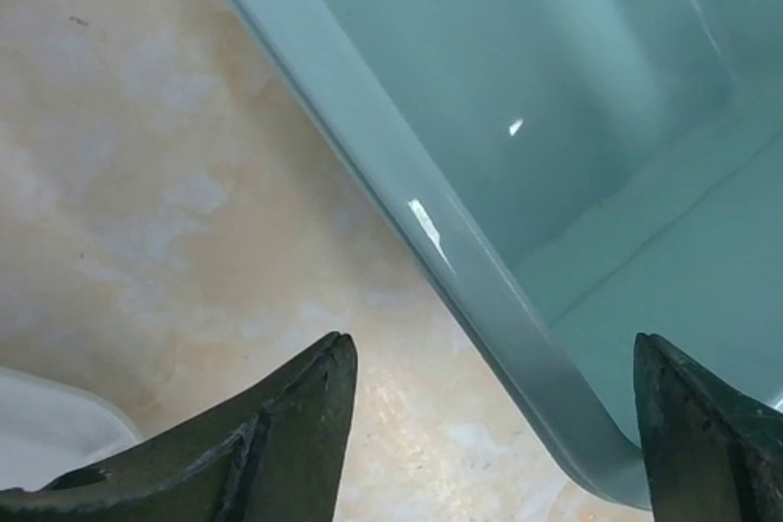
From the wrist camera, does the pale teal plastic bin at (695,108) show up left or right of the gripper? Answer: right
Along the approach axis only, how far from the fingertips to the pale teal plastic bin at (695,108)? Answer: 168 mm
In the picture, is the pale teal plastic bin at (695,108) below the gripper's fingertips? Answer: no
